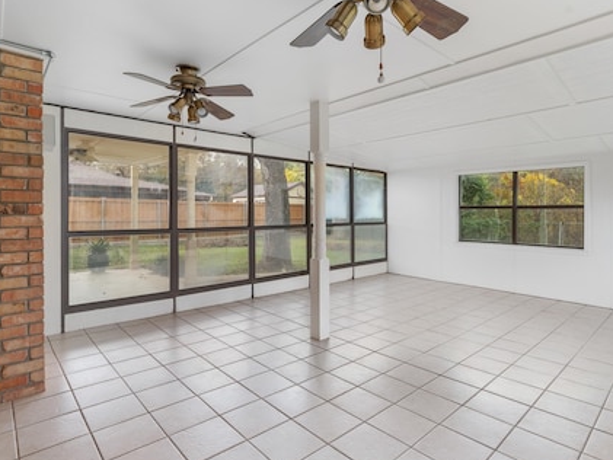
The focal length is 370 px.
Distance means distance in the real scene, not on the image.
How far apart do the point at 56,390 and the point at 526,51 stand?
14.4ft

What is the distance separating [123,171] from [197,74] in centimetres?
233

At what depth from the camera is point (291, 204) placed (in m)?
6.62

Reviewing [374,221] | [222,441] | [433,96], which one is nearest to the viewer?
[222,441]

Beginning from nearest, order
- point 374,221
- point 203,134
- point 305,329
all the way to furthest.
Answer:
point 305,329 → point 203,134 → point 374,221

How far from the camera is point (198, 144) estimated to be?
5.32 m

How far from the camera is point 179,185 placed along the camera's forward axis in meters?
5.24

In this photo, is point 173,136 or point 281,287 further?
point 281,287

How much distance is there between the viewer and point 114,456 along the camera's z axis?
2195mm

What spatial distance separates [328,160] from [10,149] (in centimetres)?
523

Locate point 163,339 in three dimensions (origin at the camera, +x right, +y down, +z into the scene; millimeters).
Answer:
(-1556, 1179, 4075)

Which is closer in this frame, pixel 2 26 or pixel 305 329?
pixel 2 26

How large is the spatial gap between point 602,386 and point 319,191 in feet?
9.94

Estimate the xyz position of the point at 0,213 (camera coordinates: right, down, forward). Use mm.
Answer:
(-2226, -133, 2670)

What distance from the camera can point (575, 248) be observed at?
5713 millimetres

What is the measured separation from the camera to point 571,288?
5710mm

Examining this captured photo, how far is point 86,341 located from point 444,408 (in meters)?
3.61

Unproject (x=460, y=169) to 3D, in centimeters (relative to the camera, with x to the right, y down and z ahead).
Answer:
(293, -117, 691)

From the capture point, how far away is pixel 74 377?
10.4ft

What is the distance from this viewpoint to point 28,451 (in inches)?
87.7

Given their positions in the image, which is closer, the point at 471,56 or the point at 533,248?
the point at 471,56

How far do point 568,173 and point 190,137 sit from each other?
19.2ft

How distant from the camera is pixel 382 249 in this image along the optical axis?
8324 millimetres
